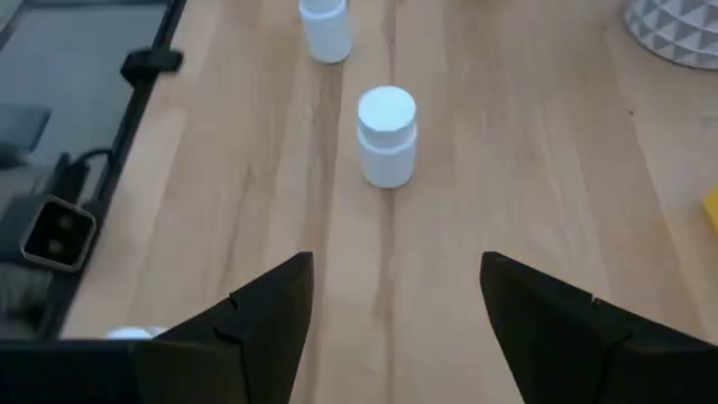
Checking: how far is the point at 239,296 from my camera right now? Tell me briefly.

Along the camera's viewing axis, the point at 239,296 is 0.074 meters out.

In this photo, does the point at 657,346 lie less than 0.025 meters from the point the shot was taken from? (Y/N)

N

